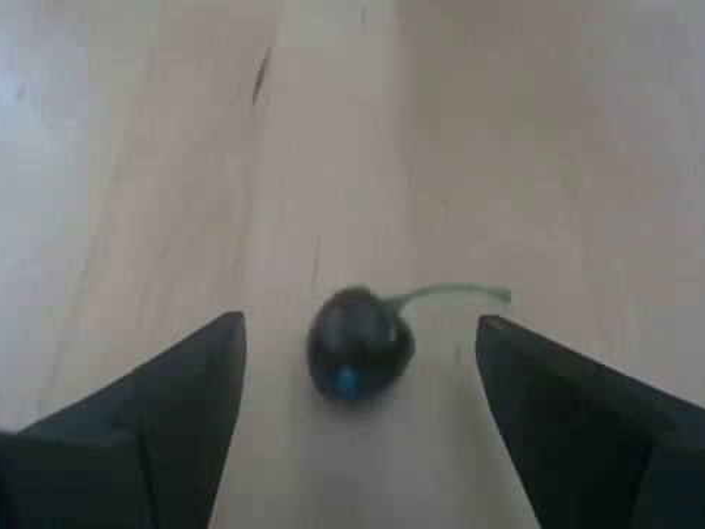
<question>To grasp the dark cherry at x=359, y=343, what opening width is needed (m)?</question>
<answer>about 0.026 m</answer>
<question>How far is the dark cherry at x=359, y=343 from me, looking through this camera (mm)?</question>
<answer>about 109 mm</answer>
